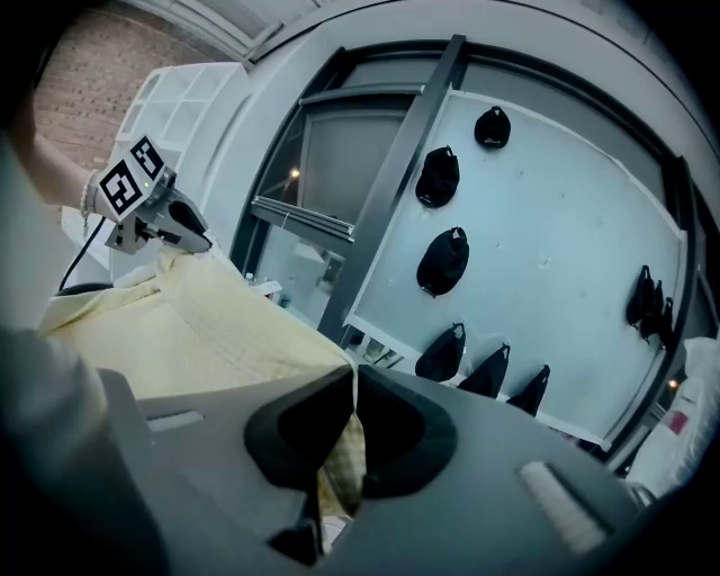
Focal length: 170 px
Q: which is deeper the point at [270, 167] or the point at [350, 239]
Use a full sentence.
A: Measured from the camera, the farther of the point at [270, 167] and the point at [350, 239] is the point at [270, 167].
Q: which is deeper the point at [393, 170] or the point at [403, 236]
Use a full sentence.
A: Measured from the camera, the farther of the point at [393, 170] and the point at [403, 236] is the point at [403, 236].
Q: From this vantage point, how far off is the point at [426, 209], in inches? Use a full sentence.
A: In this image, the depth of the point at [426, 209] is roughly 23.5 inches.
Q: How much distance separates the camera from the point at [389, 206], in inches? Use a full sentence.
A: By my estimate, the point at [389, 206] is 21.6 inches from the camera.
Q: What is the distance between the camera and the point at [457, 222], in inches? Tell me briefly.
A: The scene depth at the point at [457, 222] is 21.6 inches.
